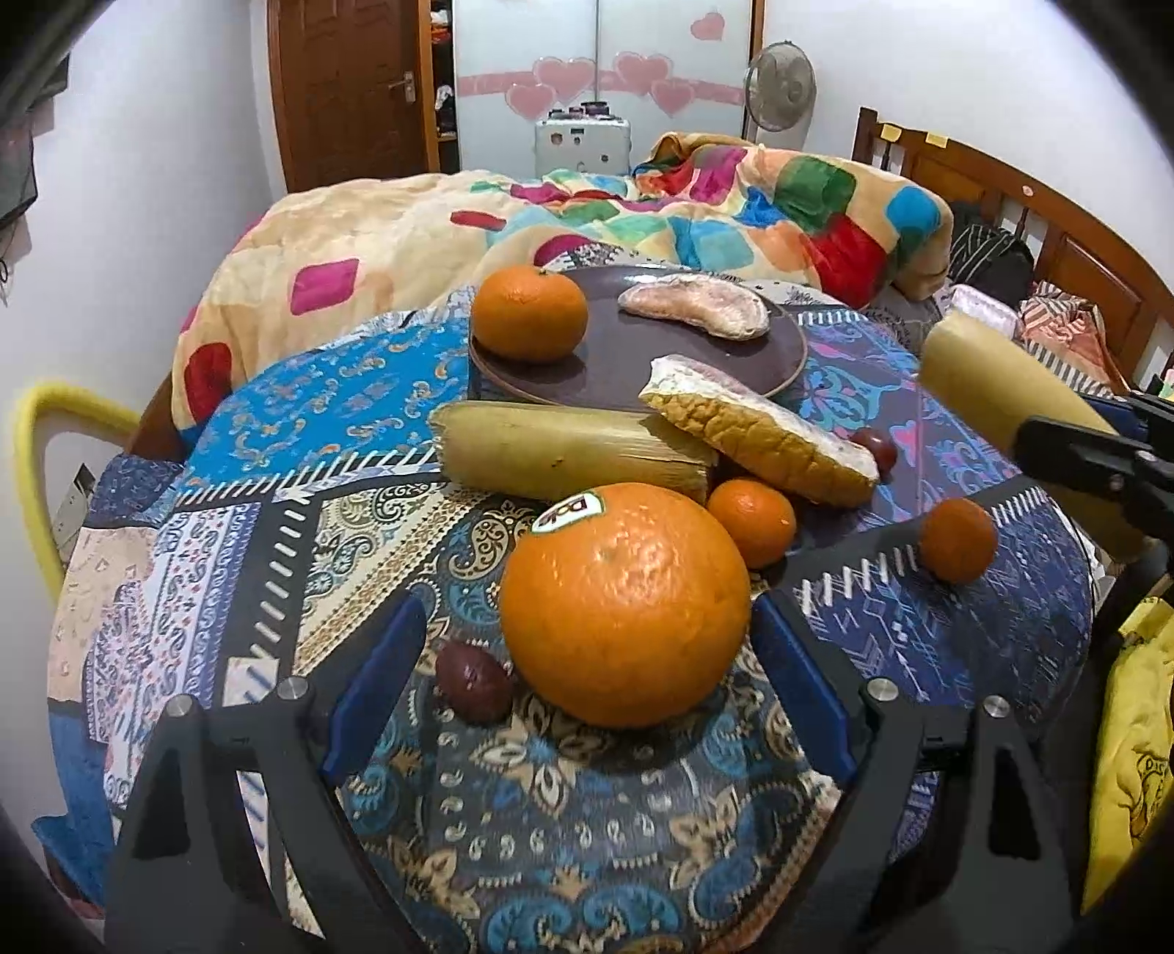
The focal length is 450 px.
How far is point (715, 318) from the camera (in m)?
0.253
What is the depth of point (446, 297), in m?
0.440
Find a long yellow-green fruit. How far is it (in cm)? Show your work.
Pixel: (540, 452)
Opposite edges: (435, 444), (715, 465)
Size in the image = sqrt((715 - 435)^2 + (465 - 444)^2) = 281 px
True size ≈ 10.6 cm
Distance = focal length * true size / size in the image = 450 * 10.6 / 281 = 17.0 cm
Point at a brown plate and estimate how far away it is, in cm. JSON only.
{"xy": [605, 372], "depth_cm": 24.0}
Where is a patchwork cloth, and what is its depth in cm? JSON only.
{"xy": [336, 256], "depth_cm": 47.2}
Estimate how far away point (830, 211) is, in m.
0.559
